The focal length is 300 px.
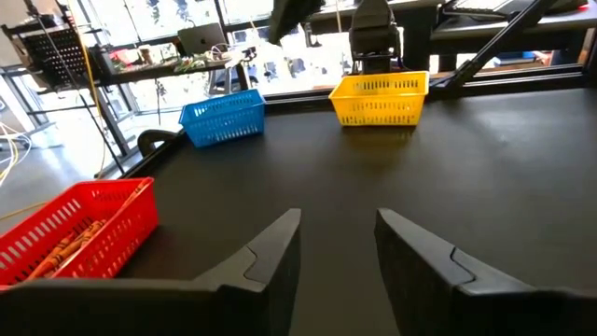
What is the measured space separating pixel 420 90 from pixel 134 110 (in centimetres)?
378.9

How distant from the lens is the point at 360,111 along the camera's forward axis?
1.628 ft

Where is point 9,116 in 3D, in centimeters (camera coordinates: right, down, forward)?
(-327.1, -61.3, 335.5)

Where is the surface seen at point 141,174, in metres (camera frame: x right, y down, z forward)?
(-0.260, 0.005, 0.488)

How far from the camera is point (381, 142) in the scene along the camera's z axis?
1.500 ft

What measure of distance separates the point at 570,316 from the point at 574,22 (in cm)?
88.7

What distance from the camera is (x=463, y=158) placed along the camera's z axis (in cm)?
38.4

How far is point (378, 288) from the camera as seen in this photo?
244mm

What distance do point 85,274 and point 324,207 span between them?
0.239m

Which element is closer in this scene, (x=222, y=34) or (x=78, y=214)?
(x=78, y=214)

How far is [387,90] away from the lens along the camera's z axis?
1.841 feet

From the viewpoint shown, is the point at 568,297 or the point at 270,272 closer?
the point at 568,297

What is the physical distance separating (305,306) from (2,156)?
173.74 inches

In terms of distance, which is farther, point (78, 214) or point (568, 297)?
point (78, 214)

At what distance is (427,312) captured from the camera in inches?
2.57

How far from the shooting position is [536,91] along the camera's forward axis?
1.693 feet

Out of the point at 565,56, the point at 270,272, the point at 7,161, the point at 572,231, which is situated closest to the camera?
the point at 270,272

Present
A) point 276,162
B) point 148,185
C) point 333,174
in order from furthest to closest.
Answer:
point 276,162, point 333,174, point 148,185

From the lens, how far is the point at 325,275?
10.36 inches

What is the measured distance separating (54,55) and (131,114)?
1676mm

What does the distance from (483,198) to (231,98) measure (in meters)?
0.483

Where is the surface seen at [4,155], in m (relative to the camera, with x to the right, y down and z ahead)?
(-3.233, -0.168, 3.253)

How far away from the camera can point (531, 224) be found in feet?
0.897
